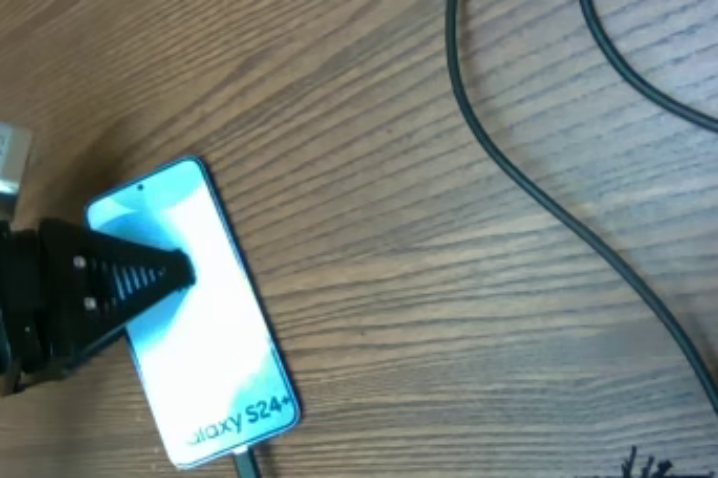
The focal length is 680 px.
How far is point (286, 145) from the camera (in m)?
0.36
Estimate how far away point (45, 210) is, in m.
0.46
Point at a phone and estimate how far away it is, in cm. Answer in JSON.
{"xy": [217, 382], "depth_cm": 37.7}
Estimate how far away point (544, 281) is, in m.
0.29
